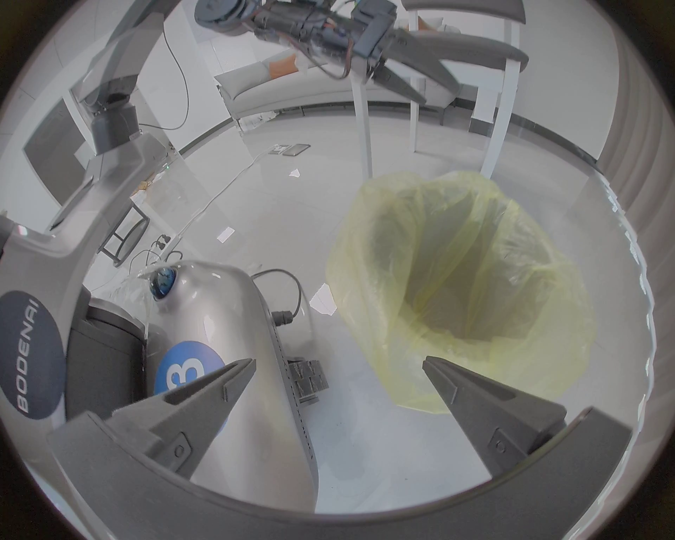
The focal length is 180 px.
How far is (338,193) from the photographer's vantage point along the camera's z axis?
2.039ft

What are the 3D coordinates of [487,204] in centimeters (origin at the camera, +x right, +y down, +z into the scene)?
(18.9, -8.2, 17.9)

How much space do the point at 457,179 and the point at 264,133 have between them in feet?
5.834

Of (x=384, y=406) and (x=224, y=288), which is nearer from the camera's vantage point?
(x=224, y=288)

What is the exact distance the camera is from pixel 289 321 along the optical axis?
1.036 feet

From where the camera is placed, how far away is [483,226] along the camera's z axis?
0.630 ft

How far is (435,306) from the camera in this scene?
0.309 m

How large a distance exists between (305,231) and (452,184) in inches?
17.05

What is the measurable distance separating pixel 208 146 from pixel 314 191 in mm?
2178

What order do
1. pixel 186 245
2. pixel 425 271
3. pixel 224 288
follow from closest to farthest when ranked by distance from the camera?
pixel 224 288
pixel 425 271
pixel 186 245

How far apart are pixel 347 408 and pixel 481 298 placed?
30.1 centimetres

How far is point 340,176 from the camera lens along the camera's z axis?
26.91 inches

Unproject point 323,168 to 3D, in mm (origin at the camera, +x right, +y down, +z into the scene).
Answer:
(-57, -449, 742)

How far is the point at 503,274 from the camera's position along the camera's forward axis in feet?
0.570

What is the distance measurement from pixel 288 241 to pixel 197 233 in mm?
510

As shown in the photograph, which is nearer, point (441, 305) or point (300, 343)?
point (441, 305)

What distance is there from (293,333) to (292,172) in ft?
2.365

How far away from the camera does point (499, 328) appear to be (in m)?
0.168

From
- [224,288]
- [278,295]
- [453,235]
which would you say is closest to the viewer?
[224,288]

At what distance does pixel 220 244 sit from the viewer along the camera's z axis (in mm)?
611

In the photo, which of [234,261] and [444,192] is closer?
[444,192]

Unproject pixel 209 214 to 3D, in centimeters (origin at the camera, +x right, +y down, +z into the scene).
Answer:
(-61.2, -27.2, 75.2)

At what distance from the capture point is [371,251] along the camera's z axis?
6.44 inches
